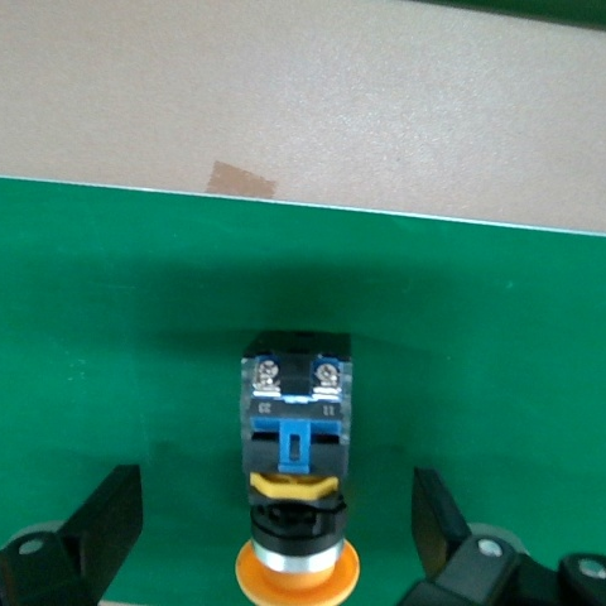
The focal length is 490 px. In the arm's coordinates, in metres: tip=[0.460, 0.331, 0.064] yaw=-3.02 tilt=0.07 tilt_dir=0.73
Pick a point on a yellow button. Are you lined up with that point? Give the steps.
Yellow button: at (294, 485)
Going straight down, the gripper lands at: (281, 482)
Error right in the image: about 0.007 m
Error up in the image: about 0.015 m
Image right, in the arm's axes = (cos(yaw), sin(yaw)) = (cos(-3.02), sin(-3.02)) = (-0.993, -0.121)
Image up, in the arm's axes = (-sin(yaw), cos(yaw)) = (0.121, -0.993)
Move = error right * image right + error up * image up = 0.007 * (-0.993, -0.121) + 0.015 * (0.121, -0.993) = (-0.005, -0.016) m
Target = tip + move = (0.460, 0.331) + (-0.005, -0.016) = (0.455, 0.315) m
Length of the move = sqrt((-0.005)^2 + (-0.016)^2) = 0.017 m
Lined up (within 0.02 m)? 0.017 < 0.02, so yes
